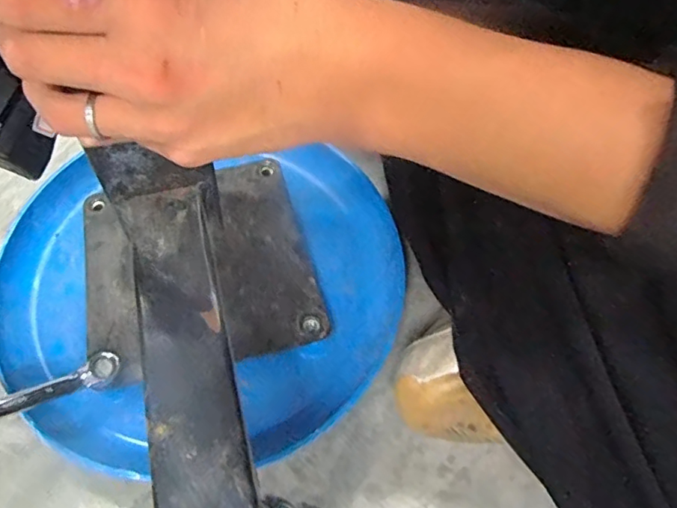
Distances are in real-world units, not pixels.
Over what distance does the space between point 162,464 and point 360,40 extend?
0.583 feet

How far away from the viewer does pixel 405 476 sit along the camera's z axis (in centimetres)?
34.3

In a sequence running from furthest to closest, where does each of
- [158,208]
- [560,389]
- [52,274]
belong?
[52,274] > [158,208] > [560,389]

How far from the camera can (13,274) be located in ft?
1.191

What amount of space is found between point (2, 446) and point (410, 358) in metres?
0.270

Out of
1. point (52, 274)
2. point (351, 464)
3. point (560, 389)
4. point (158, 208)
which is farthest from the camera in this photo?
point (52, 274)

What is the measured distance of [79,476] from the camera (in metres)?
0.323

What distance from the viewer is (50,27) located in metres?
0.152

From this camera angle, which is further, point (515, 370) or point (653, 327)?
point (515, 370)

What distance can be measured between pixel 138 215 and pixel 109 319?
117 mm

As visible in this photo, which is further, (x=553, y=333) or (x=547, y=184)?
(x=553, y=333)

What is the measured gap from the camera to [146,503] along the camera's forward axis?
12.57 inches

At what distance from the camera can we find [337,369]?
36.1cm

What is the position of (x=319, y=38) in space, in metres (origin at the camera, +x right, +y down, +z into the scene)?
(-0.007, -0.074, 0.176)

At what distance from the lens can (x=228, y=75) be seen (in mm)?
168

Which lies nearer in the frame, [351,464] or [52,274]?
[351,464]

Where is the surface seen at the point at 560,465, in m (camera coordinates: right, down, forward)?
(0.078, 0.076, 0.213)

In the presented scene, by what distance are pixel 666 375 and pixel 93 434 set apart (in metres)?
0.299

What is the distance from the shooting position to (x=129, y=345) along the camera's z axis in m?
0.339

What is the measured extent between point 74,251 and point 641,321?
0.370 metres

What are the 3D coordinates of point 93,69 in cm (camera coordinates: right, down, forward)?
(-8.0, -6.0, 15.7)

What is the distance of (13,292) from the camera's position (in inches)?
14.10

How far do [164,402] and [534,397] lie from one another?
15.0 centimetres
